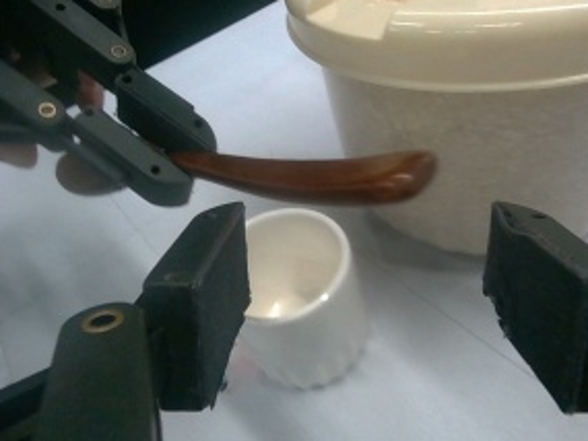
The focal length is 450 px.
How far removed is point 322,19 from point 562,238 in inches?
5.12

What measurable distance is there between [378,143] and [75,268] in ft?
0.79

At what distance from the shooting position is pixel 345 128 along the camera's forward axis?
0.770 ft

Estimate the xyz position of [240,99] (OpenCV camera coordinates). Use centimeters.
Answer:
(-5.1, -11.7, 43.8)

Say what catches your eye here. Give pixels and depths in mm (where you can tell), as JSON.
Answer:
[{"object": "cup", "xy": [304, 299]}, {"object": "spoon", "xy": [304, 176], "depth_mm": 115}]

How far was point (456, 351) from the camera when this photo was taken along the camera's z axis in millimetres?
220

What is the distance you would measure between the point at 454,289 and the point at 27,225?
1.091 feet

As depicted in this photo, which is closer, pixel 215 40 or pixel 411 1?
pixel 411 1

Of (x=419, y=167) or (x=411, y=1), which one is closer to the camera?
(x=419, y=167)

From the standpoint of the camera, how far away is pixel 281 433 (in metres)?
0.22

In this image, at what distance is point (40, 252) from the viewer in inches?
13.87

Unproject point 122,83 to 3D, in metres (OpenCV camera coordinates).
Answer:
(-0.057, -0.046, 0.153)

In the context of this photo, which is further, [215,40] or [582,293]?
[215,40]

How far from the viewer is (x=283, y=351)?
19.3 centimetres

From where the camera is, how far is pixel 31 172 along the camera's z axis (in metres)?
0.43

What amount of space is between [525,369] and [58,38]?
0.24 meters

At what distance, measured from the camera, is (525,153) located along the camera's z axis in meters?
0.17

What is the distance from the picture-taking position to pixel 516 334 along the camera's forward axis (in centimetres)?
8.7
